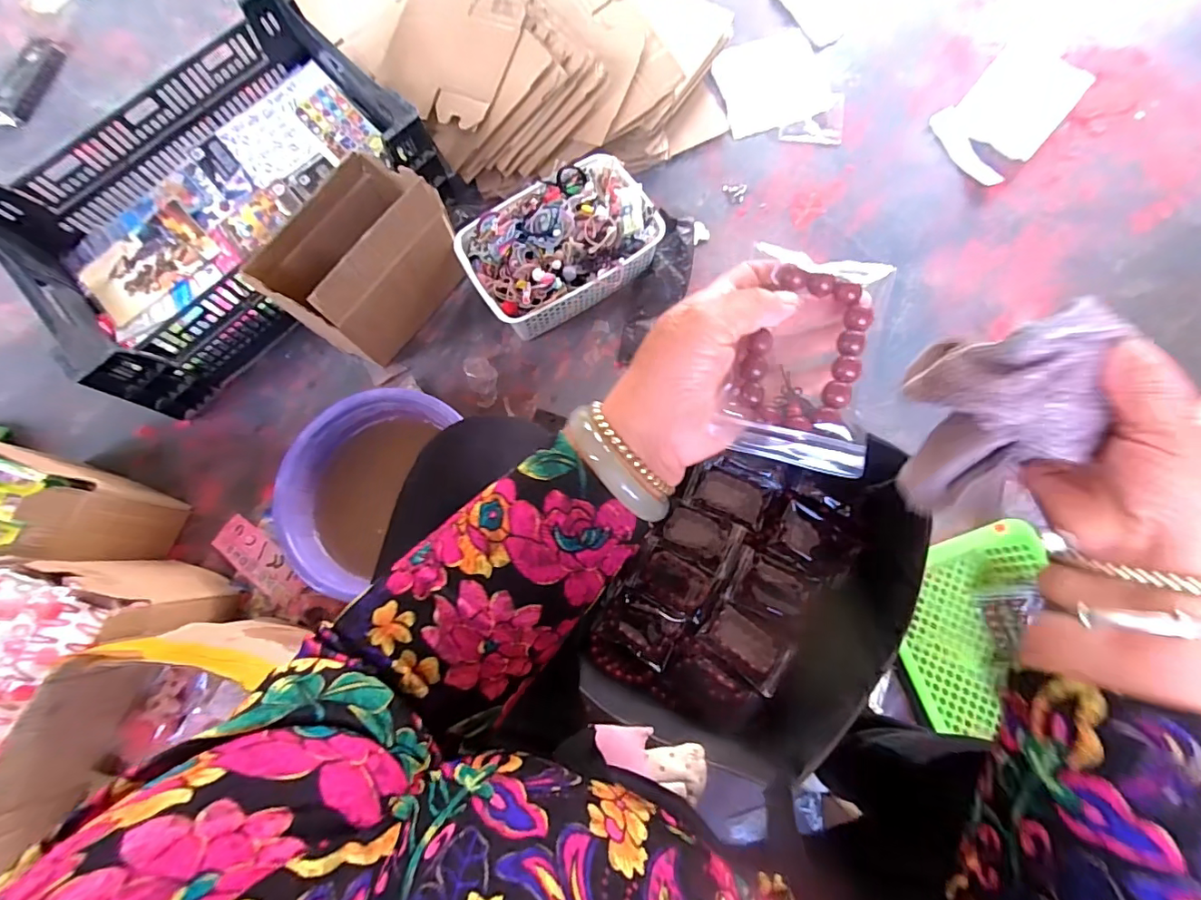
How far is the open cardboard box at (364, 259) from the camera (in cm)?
78.1
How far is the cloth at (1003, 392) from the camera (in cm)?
31.3
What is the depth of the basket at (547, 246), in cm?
82.1
